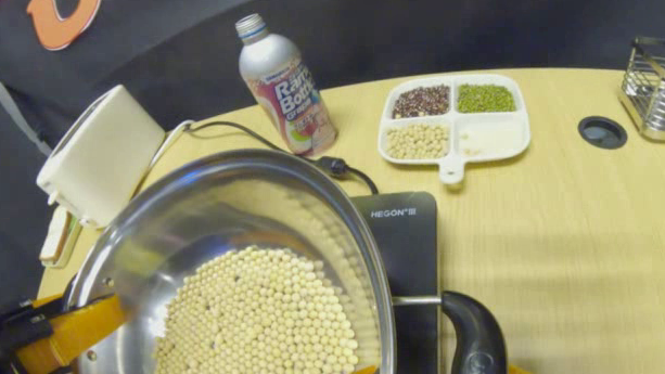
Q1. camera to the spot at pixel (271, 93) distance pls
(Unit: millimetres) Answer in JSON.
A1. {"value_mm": 341}

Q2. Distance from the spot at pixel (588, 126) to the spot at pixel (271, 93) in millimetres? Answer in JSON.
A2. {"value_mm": 322}

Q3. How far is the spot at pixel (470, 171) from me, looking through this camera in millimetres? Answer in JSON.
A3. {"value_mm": 302}

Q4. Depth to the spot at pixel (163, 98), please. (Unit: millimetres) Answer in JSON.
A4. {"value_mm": 678}

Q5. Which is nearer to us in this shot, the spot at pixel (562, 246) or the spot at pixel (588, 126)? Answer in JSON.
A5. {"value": "spot at pixel (562, 246)"}

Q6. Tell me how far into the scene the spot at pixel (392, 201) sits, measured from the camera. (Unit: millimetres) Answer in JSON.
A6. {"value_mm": 257}

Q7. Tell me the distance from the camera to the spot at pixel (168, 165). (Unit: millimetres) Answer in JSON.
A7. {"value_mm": 563}

